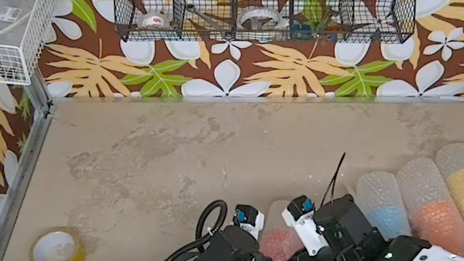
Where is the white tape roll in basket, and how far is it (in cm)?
(252, 18), 98.7 cm
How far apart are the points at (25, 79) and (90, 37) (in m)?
0.33
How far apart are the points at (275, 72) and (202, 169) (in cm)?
30.9
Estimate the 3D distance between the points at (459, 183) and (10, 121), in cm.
99.7
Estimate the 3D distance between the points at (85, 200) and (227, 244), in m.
0.52
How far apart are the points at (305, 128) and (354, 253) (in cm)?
54.1
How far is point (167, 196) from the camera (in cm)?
105.4
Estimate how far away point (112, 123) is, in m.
1.18
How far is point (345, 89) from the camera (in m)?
1.25
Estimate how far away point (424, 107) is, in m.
1.23
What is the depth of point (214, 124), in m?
1.18
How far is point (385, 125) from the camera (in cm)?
118.4
